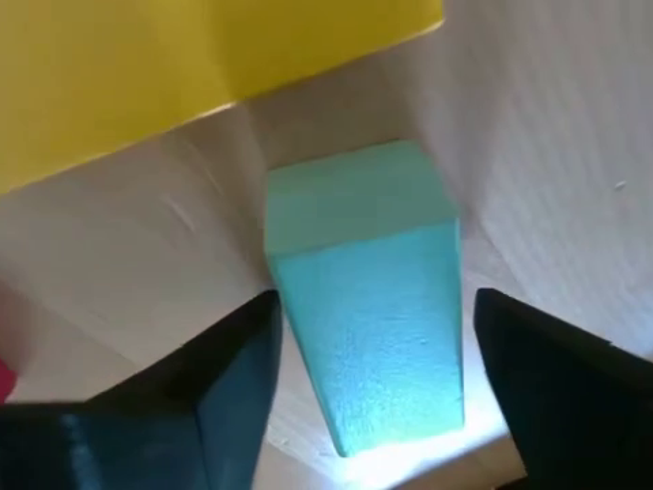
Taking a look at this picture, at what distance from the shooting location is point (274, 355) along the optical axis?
0.10 metres

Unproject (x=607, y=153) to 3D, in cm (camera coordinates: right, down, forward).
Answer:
(6.4, -2.1, 9.8)

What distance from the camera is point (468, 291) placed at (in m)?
0.12

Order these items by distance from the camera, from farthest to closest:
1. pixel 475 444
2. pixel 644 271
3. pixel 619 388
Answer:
pixel 475 444
pixel 644 271
pixel 619 388

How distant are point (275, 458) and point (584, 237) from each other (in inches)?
4.55

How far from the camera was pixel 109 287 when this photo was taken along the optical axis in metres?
0.10

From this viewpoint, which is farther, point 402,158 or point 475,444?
point 475,444

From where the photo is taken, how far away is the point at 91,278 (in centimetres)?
9.9

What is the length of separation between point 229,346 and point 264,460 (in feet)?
0.30

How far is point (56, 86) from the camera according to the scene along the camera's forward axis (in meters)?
0.07

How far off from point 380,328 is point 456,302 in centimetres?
1.6

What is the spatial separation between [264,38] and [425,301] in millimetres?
54

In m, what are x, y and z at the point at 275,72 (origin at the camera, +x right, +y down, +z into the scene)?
(-0.008, -0.027, 0.069)

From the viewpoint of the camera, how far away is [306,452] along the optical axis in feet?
0.48

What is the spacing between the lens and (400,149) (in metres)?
0.09

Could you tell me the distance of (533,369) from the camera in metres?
0.08

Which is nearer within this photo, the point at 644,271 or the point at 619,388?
the point at 619,388
